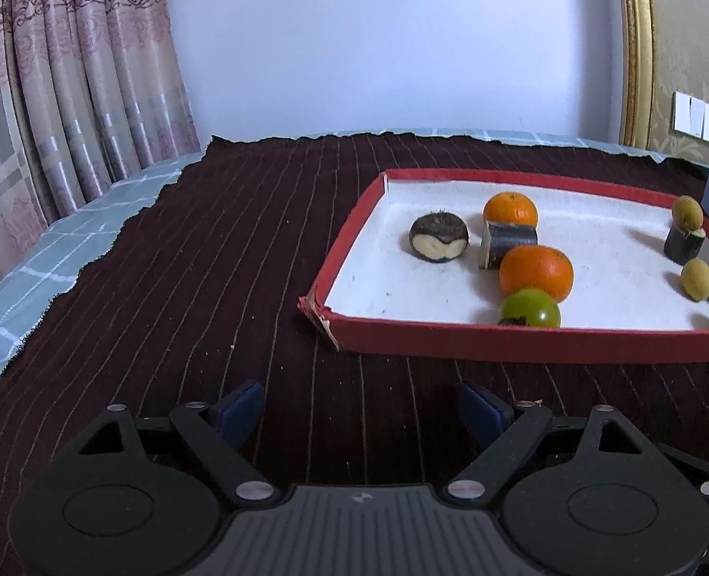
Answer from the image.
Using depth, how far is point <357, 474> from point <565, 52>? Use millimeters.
890 mm
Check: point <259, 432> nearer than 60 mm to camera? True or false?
false
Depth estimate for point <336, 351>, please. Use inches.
7.6 in
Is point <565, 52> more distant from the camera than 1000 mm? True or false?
false
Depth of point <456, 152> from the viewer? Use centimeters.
44.4 cm
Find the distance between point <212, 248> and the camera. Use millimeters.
308 mm
